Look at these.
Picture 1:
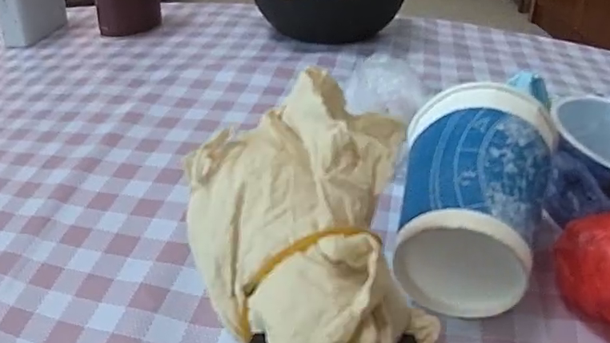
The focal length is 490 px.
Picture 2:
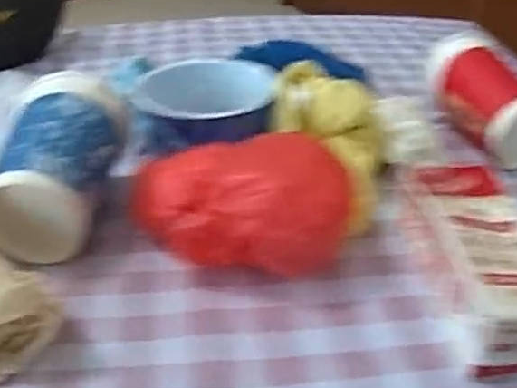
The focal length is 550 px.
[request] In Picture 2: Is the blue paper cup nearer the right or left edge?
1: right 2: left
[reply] 2
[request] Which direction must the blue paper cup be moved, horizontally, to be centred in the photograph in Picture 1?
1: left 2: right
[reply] 1
